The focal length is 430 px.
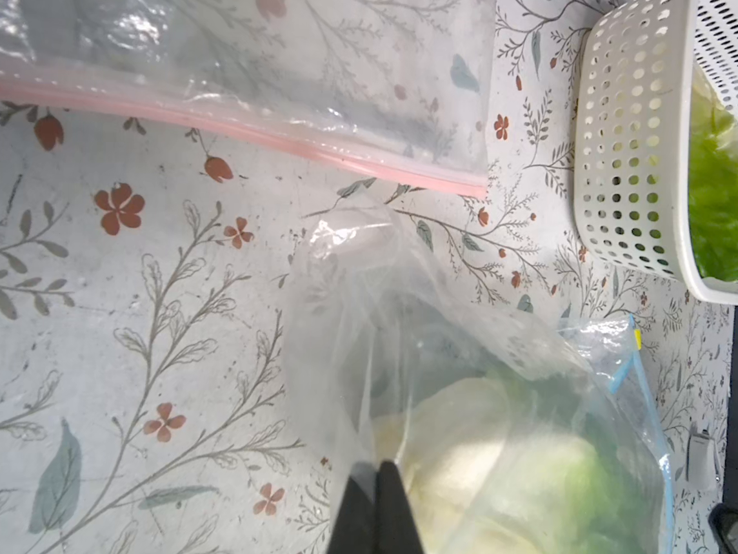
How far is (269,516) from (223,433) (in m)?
0.05

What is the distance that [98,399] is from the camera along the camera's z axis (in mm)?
161

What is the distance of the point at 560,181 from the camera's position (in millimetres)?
338

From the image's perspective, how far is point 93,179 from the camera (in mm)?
152

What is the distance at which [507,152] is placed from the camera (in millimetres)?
294

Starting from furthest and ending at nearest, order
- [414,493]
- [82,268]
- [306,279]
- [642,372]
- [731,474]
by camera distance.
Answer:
[731,474] > [642,372] > [306,279] > [82,268] > [414,493]

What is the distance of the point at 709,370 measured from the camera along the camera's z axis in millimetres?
597

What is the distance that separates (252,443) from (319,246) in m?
0.09

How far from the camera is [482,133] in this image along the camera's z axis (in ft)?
0.91

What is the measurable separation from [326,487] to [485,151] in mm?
208

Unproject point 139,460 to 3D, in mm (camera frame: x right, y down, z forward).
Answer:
(-87, 64, 172)

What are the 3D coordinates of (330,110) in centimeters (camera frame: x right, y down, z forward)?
(-1.9, -7.6, 20.6)

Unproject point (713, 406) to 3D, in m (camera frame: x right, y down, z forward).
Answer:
(0.479, 0.166, 0.617)

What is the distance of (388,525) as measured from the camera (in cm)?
7.8

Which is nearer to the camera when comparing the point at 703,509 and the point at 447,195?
the point at 447,195

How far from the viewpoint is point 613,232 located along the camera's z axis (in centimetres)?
31.9

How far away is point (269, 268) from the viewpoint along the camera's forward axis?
0.20m

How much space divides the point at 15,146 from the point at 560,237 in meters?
0.34

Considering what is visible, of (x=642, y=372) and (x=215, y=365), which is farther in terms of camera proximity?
(x=642, y=372)

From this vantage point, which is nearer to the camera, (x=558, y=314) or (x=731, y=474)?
(x=558, y=314)

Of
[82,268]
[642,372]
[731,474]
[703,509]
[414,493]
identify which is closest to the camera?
[414,493]

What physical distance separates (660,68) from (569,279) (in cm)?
15.5

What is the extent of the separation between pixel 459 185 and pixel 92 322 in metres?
0.20
